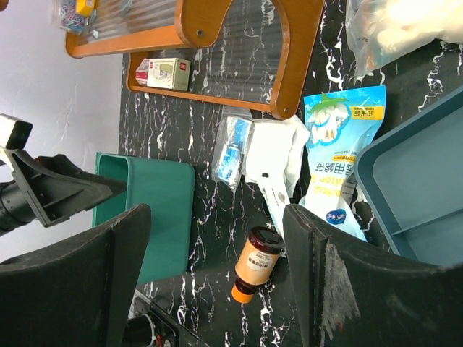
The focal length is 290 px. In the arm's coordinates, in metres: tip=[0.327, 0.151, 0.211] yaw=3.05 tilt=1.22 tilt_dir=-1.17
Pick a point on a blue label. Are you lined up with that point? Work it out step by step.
Blue label: pixel (335, 217)
Spot straight below the gripper: (376, 206)
Gap right in the picture ~ -0.024 m
Gap up in the picture ~ -0.011 m
Picture right, in the arm's axes = (cos(yaw), sin(yaw)) = (cos(3.05), sin(3.05)) = (-0.996, 0.091)
Picture up, in the arm's axes = (-sin(yaw), cos(yaw)) = (-0.091, -0.996)
Move = gap right * picture right + gap up * picture up = -0.024 * (-0.996, 0.091) + (-0.011) * (-0.091, -0.996) = (0.025, 0.009) m
Target = tip + move = (0.327, 0.151) + (0.025, 0.009) = (0.352, 0.160) m
Distance to move = sqrt(0.025**2 + 0.009**2) = 0.027 m
Lined up (within 0.02 m)? 0.027 >= 0.02, so no
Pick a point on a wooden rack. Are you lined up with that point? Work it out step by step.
Wooden rack: pixel (198, 21)
Spot straight below the gripper: (376, 206)
Gap right in the picture ~ -0.067 m
Gap up in the picture ~ 0.152 m
Picture right, in the arm's axes = (cos(yaw), sin(yaw)) = (cos(3.05), sin(3.05)) = (-0.996, 0.091)
Picture up, in the arm's axes = (-sin(yaw), cos(yaw)) = (-0.091, -0.996)
Move = gap right * picture right + gap up * picture up = -0.067 * (-0.996, 0.091) + 0.152 * (-0.091, -0.996) = (0.053, -0.157) m
Target = tip + move = (0.327, 0.151) + (0.053, -0.157) = (0.380, -0.006) m
Distance to move = sqrt(0.053**2 + (-0.157)**2) = 0.166 m
Lined up (within 0.02 m)? 0.166 >= 0.02, so no
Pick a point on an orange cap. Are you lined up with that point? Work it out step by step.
Orange cap: pixel (243, 298)
Spot straight below the gripper: (376, 206)
Gap right in the picture ~ -0.160 m
Gap up in the picture ~ -0.120 m
Picture right, in the arm's axes = (cos(yaw), sin(yaw)) = (cos(3.05), sin(3.05)) = (-0.996, 0.091)
Picture up, in the arm's axes = (-sin(yaw), cos(yaw)) = (-0.091, -0.996)
Move = gap right * picture right + gap up * picture up = -0.160 * (-0.996, 0.091) + (-0.120) * (-0.091, -0.996) = (0.170, 0.105) m
Target = tip + move = (0.327, 0.151) + (0.170, 0.105) = (0.497, 0.256) m
Distance to move = sqrt(0.170**2 + 0.105**2) = 0.200 m
Lined up (within 0.02 m)? 0.200 >= 0.02, so no
